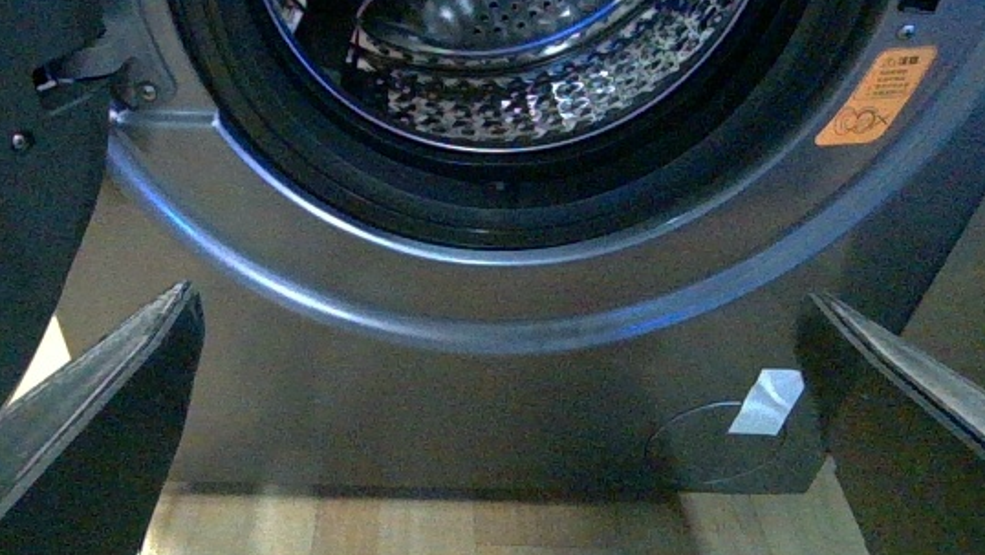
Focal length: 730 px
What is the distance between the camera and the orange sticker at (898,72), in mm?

396 millimeters from the camera.

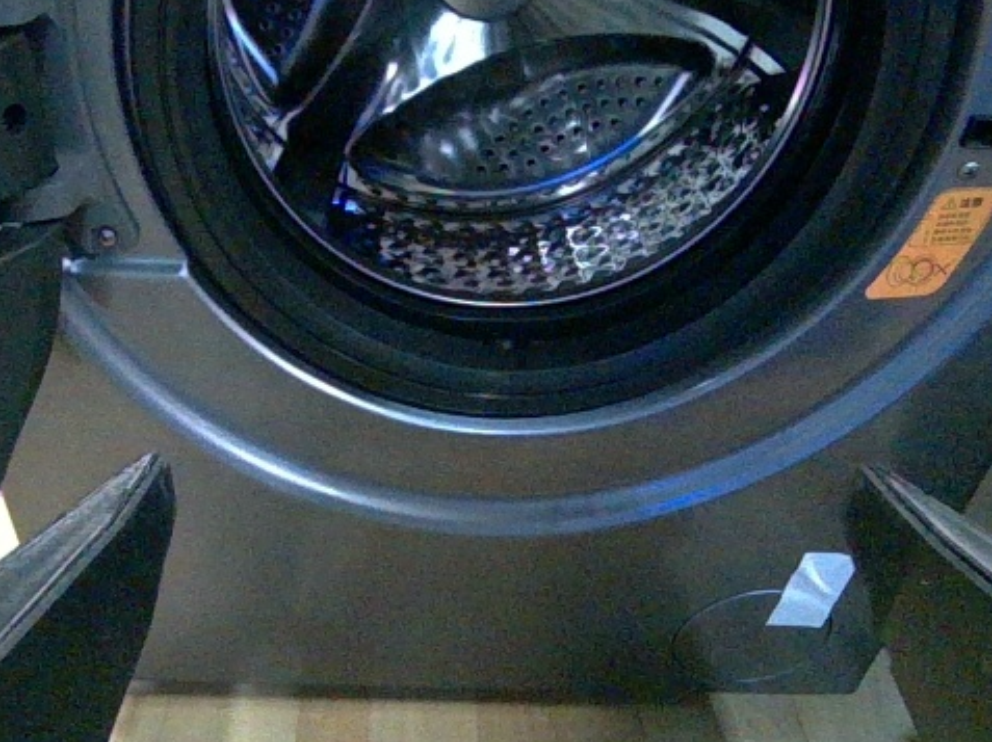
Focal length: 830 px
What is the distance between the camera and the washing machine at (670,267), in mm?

507 millimeters from the camera.

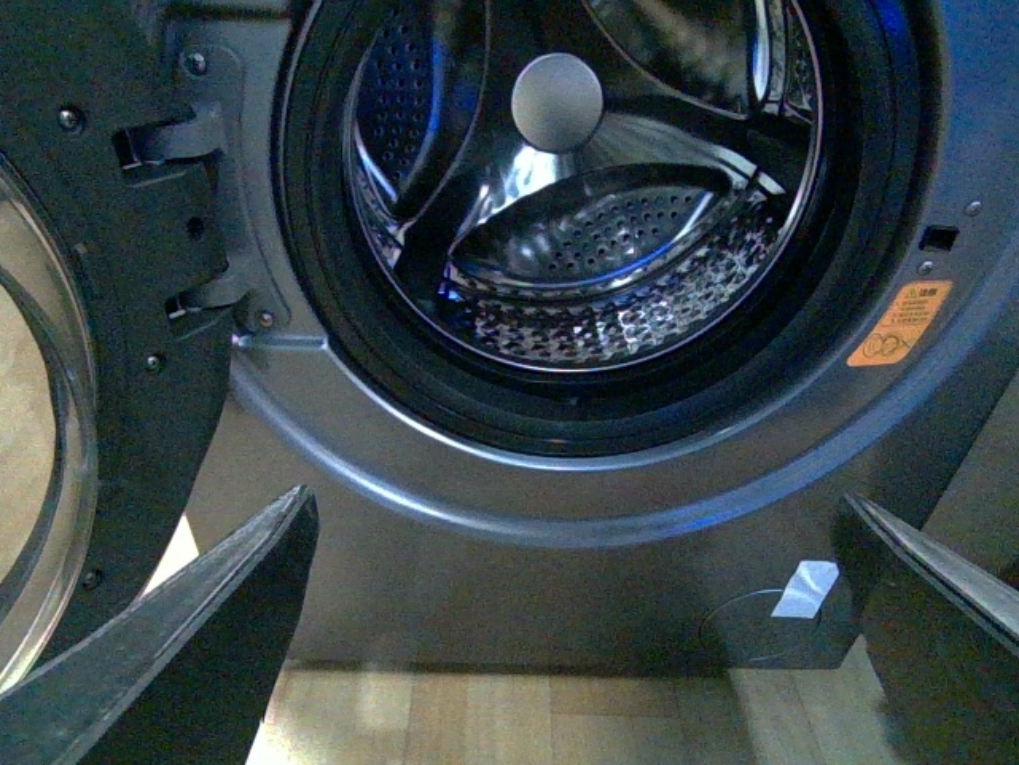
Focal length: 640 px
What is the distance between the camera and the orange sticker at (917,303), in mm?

397 millimeters from the camera.

